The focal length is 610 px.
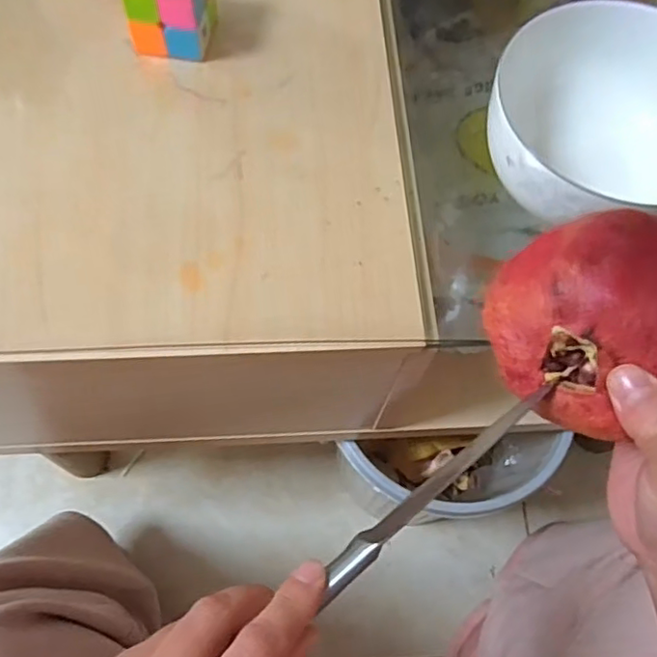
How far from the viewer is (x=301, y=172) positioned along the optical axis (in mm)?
414

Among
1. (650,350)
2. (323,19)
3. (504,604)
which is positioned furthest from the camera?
(504,604)

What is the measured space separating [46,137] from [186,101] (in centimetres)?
9.7

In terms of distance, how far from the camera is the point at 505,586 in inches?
28.12

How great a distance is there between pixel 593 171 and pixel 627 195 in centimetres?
2.6

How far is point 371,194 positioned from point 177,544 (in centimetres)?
54.6

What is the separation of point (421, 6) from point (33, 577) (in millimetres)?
687

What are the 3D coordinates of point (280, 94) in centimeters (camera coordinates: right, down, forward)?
(-3.5, -16.4, 44.3)

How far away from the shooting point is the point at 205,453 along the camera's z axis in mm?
818

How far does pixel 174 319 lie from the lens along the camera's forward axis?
0.36 m

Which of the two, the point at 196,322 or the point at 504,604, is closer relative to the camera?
the point at 196,322

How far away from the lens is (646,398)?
0.22 metres

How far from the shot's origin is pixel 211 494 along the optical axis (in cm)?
79.1

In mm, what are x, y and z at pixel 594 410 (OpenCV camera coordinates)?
(105, 33, 244)

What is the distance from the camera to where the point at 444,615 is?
2.425 feet

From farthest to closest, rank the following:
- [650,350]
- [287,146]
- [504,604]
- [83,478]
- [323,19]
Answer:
[83,478]
[504,604]
[323,19]
[287,146]
[650,350]

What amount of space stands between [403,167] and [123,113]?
0.644 ft

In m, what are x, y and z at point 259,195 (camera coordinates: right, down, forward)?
(-0.046, -0.085, 0.402)

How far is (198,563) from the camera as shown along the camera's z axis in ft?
2.46

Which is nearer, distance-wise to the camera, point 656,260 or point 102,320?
point 656,260

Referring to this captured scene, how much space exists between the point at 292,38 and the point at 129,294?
23.5 centimetres

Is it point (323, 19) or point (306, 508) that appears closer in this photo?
point (323, 19)

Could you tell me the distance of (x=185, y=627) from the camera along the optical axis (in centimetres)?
21.6
